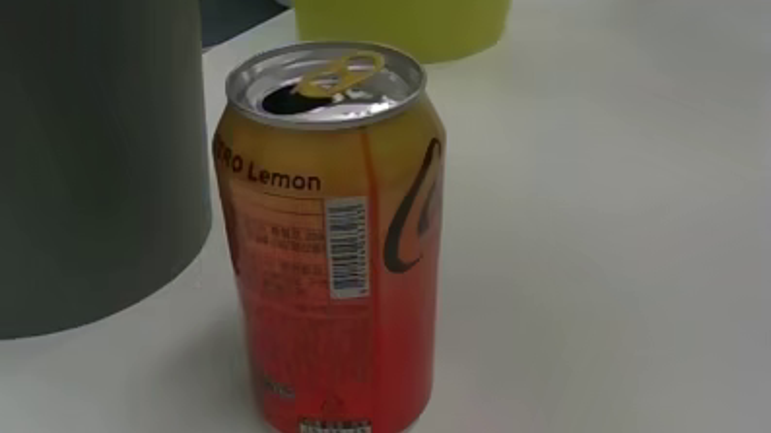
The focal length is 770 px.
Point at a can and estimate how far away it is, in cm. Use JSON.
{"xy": [329, 189], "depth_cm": 19.2}
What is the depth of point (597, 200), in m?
0.383
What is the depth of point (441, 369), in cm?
29.3
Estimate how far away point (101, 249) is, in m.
0.308
